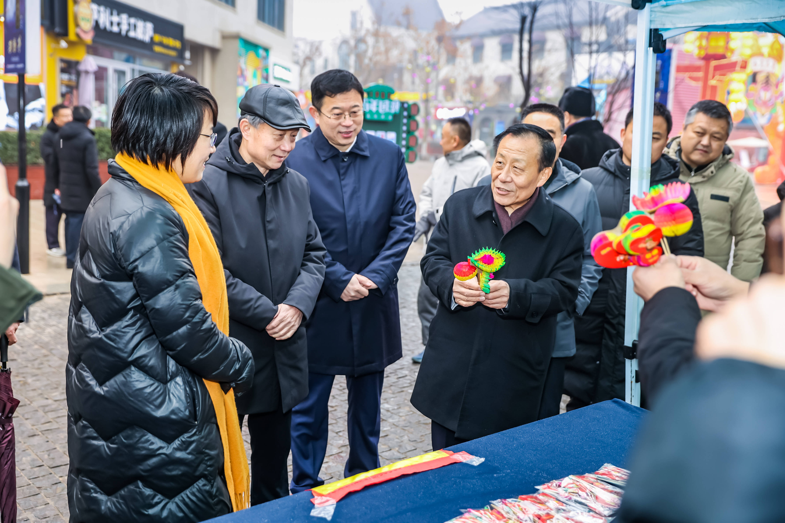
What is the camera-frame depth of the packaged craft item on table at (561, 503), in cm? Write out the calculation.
Edges: (529, 494), (587, 512)
True size across the line of sight ≈ 16.2 cm
Size in the image = √((587 - 529)² + (512 - 494)²) = 61 px
Focal length ≈ 650 px
Depth = focal length × true size / size in the image = 650 × 16.2 / 61 = 172.6 cm
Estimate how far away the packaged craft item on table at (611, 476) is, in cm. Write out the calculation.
Edges: (593, 472), (626, 484)
True size across the line of sight ≈ 10.4 cm
Size in the image = √((626 - 593)² + (484 - 472)²) = 35 px
Depth = focal length × true size / size in the image = 650 × 10.4 / 35 = 193.1 cm
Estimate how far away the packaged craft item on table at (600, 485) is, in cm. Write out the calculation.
Edges: (573, 475), (621, 498)
True size across the line of sight ≈ 15.2 cm
Size in the image = √((621 - 573)² + (498 - 475)²) = 53 px
Depth = focal length × true size / size in the image = 650 × 15.2 / 53 = 186.4 cm
